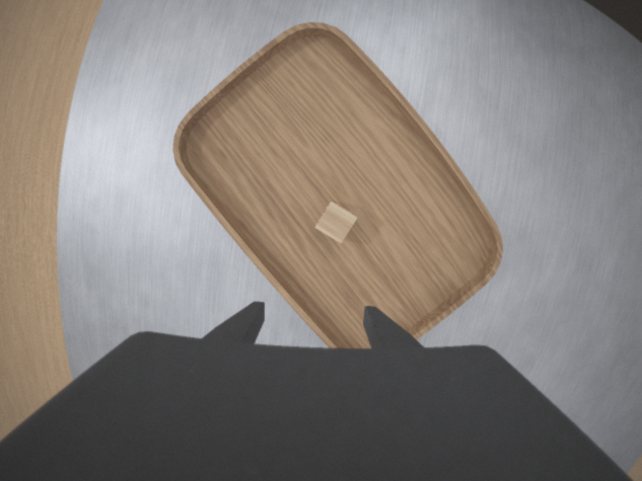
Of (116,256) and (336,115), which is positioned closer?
(336,115)

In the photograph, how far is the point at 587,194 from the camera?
0.252 metres

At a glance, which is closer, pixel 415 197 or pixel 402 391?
pixel 402 391

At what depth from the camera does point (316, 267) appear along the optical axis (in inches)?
10.68

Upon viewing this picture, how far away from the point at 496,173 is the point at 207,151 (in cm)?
26.0

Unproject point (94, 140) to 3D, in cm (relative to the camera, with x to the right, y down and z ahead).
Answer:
(-23.7, -10.5, 26.2)

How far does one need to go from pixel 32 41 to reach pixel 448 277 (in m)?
1.796

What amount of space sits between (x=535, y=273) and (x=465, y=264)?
0.283 feet

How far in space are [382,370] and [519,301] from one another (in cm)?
28.6

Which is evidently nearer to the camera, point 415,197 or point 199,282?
point 415,197

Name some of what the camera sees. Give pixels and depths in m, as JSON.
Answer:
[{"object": "block", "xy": [336, 222], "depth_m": 0.241}, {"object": "tray", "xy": [352, 156], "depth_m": 0.255}]

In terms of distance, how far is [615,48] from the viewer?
0.218 meters

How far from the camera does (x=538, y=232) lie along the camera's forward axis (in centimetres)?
26.1

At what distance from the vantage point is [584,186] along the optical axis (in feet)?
0.824

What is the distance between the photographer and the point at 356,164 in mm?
256

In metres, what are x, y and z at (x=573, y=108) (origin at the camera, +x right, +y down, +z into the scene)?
(0.265, -0.139, 0.238)

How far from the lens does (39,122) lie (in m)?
0.867

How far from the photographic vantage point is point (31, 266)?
0.968m
